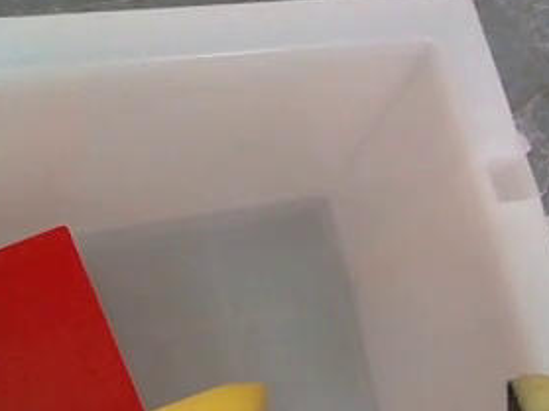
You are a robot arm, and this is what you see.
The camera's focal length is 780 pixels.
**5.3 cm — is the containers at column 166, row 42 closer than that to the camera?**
No

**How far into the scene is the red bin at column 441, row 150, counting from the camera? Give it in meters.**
~0.123 m

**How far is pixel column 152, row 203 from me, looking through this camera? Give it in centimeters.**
~15.7 cm

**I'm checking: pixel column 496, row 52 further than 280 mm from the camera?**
No

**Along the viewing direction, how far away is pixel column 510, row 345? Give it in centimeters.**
~11.2 cm

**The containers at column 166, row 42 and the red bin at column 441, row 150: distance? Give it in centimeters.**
~4.6 cm

